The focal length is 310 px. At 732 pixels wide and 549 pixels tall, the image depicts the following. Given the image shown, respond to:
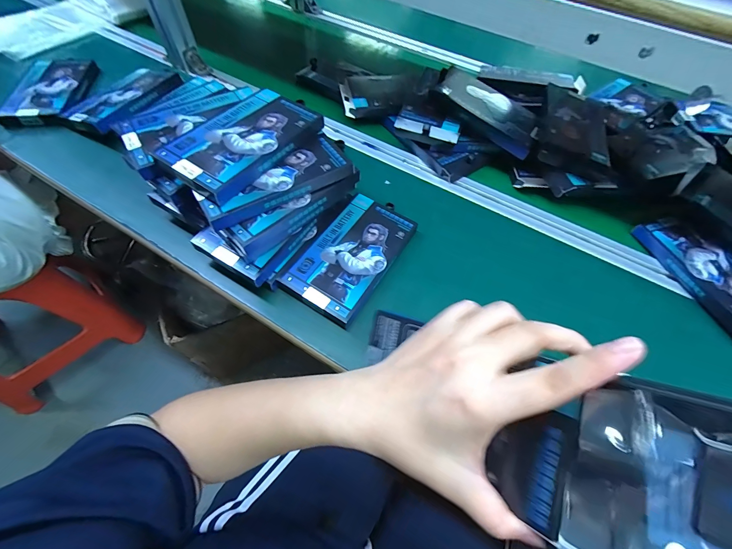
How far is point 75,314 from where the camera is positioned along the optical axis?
100.0 cm

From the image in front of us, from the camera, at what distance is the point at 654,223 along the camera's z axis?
413mm

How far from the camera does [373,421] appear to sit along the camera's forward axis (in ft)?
0.625

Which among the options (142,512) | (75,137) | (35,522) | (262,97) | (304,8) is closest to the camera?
(35,522)

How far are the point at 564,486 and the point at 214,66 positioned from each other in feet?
2.450

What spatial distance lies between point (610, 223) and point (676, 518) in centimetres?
40.6

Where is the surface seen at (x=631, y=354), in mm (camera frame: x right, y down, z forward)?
(124, 37, 146)

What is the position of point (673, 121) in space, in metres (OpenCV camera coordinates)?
(0.523, -0.260, 0.533)

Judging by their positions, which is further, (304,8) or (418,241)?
(304,8)

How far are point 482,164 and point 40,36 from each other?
33.18 inches

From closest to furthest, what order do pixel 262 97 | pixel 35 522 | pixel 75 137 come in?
pixel 35 522
pixel 262 97
pixel 75 137

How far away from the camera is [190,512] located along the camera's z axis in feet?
0.756

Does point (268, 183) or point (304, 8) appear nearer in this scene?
point (268, 183)

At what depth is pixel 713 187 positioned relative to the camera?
1.349ft

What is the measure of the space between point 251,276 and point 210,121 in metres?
0.180

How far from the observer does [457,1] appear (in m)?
0.331

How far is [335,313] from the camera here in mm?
329

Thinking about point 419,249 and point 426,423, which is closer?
point 426,423

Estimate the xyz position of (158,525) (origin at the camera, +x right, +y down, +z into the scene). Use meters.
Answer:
(-0.133, 0.160, 0.201)

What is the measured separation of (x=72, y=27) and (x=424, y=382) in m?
0.928

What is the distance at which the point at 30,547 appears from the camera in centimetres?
15.2

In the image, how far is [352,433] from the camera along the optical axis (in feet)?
0.635

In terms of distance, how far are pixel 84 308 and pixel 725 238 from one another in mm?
1525
